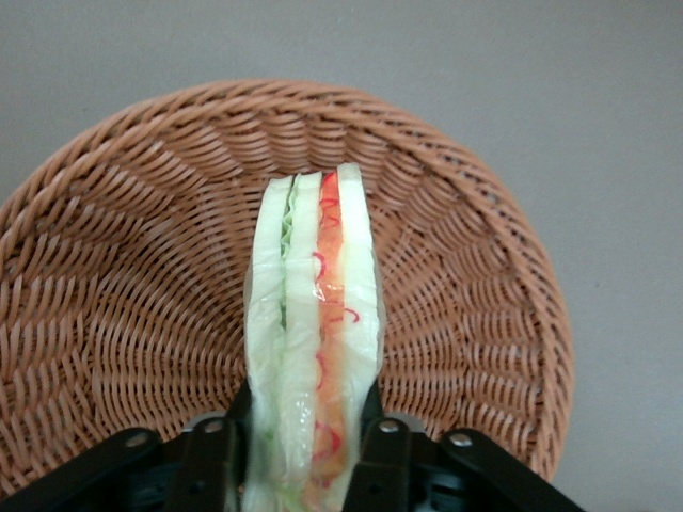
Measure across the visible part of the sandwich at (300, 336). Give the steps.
Actual size ~ 4.7 cm
Opposite edges: (245, 336), (383, 338)
Apparent size = sqrt((383 - 245)**2 + (338 - 336)**2) = 138 px
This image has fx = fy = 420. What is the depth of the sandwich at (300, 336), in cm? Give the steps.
Distance from the camera = focal length * actual size / apparent size = 420 * 4.7 / 138 = 14.3 cm
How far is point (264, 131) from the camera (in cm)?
19.8
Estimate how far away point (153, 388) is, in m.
0.23
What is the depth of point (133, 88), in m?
0.23
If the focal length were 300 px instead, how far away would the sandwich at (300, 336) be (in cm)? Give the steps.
Distance from the camera = focal length * actual size / apparent size = 300 * 4.7 / 138 = 10.2 cm
